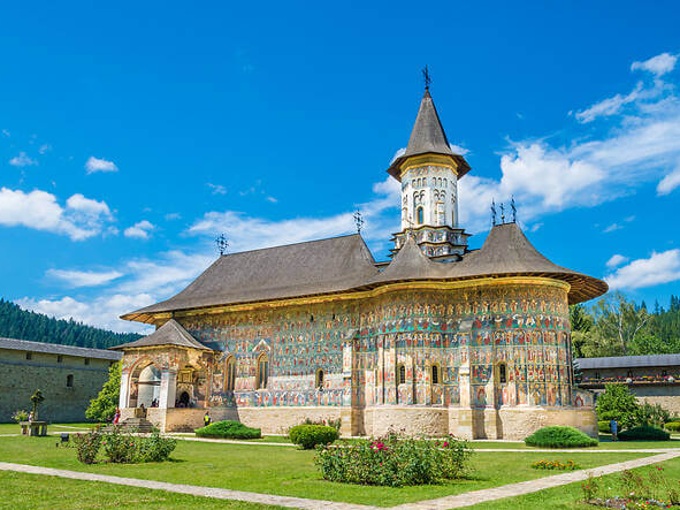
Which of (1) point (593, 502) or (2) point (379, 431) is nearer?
(1) point (593, 502)

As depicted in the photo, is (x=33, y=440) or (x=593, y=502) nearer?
(x=593, y=502)

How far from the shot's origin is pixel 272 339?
32144 mm

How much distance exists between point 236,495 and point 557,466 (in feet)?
27.0

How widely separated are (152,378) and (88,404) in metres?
13.5

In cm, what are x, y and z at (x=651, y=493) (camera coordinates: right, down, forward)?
(535, 409, 1001)

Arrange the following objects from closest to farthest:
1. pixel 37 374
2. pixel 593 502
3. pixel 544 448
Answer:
pixel 593 502
pixel 544 448
pixel 37 374

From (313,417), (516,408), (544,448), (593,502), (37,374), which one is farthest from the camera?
(37,374)

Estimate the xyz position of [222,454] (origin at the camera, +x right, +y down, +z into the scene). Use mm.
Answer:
(-3681, 6280, 19197)

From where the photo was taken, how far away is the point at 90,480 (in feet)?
39.9

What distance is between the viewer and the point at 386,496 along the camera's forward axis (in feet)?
33.9

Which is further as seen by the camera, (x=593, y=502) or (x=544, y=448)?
(x=544, y=448)

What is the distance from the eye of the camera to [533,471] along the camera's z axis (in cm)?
1407

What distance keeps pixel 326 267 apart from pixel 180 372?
1008 cm

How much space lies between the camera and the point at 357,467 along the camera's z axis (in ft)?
40.0

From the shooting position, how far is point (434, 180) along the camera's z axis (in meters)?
32.1

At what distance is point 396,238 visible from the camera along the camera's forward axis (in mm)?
32836

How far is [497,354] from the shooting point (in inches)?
1004

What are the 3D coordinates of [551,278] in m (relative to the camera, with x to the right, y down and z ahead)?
(9.30, 1.01, 25.80)

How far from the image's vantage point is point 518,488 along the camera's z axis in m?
11.3

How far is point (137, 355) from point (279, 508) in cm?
2589

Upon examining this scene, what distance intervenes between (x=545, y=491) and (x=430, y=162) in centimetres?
2327

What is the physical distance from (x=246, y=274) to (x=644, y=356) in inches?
1159
